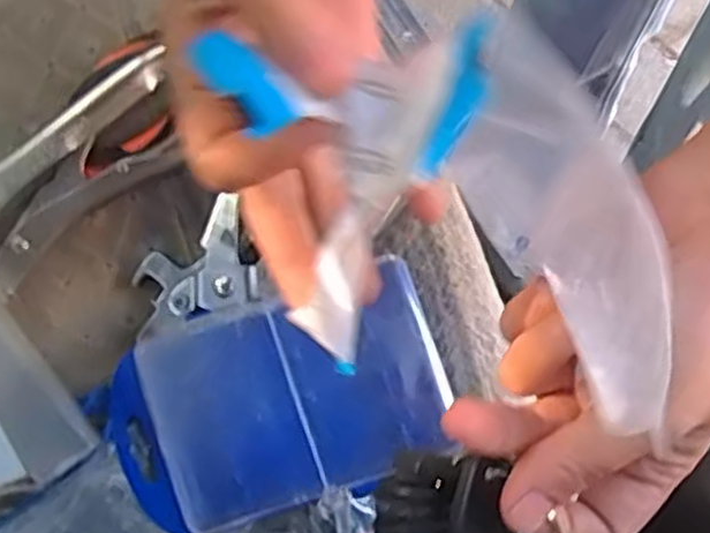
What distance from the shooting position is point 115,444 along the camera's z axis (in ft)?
1.238

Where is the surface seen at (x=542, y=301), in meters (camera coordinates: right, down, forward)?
(0.057, 0.011, 0.252)

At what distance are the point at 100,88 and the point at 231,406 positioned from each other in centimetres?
16.4

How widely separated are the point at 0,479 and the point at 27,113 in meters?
0.184

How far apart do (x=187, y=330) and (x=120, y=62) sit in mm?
131

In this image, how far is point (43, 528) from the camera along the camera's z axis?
365 mm

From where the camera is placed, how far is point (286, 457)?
36.0cm

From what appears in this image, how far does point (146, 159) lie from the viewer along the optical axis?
0.403 meters

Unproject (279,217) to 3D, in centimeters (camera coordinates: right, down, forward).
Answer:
(-2.4, -1.5, 26.4)

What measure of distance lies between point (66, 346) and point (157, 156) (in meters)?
0.105

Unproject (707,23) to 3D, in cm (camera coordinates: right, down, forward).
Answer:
(22.3, -15.2, 54.5)

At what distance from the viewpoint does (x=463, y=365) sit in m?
0.390

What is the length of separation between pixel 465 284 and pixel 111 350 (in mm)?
180

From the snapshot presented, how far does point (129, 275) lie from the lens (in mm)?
421

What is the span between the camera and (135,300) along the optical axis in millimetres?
420

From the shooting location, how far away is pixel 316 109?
0.218 meters

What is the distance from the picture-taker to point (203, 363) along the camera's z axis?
0.365 meters
